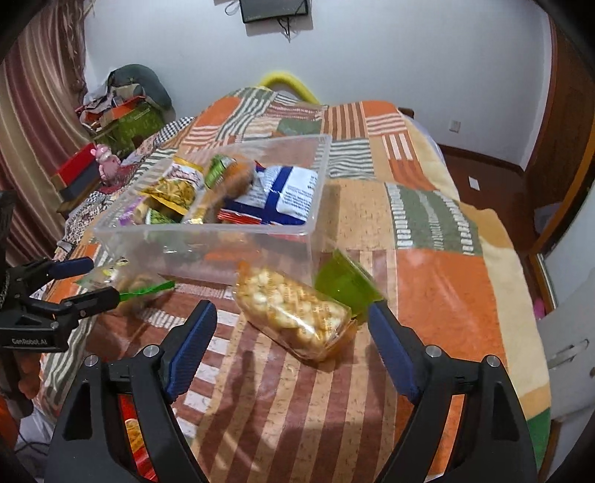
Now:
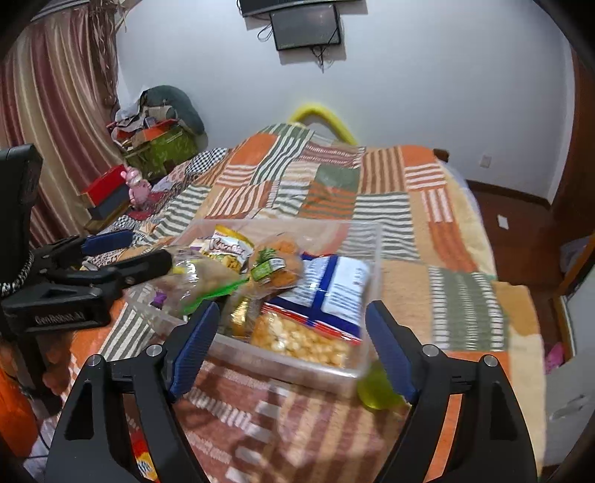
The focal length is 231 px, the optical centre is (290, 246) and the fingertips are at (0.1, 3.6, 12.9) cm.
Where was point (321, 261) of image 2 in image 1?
[274, 167]
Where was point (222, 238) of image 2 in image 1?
[179, 167]
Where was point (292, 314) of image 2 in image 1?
[247, 218]
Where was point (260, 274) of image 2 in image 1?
[213, 177]
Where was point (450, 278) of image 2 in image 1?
[409, 191]
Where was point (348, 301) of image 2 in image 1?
[301, 201]
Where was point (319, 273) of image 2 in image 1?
[272, 176]
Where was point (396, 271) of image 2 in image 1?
[353, 186]
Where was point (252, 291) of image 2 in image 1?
[208, 200]
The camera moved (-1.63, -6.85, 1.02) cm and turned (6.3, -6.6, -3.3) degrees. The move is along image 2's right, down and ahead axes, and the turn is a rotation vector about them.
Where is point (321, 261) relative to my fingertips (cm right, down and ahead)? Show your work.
Same point in image 1: (274, 167)
Lens distortion: small
Without the rotation = (274, 167) rotated by (-6.3, 6.6, 3.3) degrees = (304, 194)
Shift in y = 194 - 261 = -67 px
Pixels from centre = 194 - 246 = -52 px
Depth = (focal length * move down - pixels from centre * move ahead) / shift = (231 * (-6.85) - (-52) * 1.02) / (-67) = (-1582.35 - (-53.04)) / (-67) = -1529.31 / (-67) = 22.8 cm
Right of the camera = (x - centre x) * depth / focal length = (321 - 290) * 22.8 / 231 = 3.1 cm
Down from the camera = (y - centre y) * depth / focal length = (261 - 246) * 22.8 / 231 = 1.5 cm
Offset = (right, down, depth) - fingertips = (3.1, 1.5, 22.8) - (0.1, 3.6, 12.9) = (3.0, -2.1, 9.9) cm
Would the fingertips close on that exact spot? no
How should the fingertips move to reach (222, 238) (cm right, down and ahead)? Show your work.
Same point in image 1: (179, 167)
Lens distortion: too large to triangulate
Estimated depth: about 26.2 cm
Right of the camera: about -8.0 cm
Down from the camera: about -1.0 cm
Offset = (right, down, depth) - fingertips = (-8.0, -1.0, 26.2) - (0.1, 3.6, 12.9) = (-8.1, -4.6, 13.3) cm
Would the fingertips close on that exact spot? no
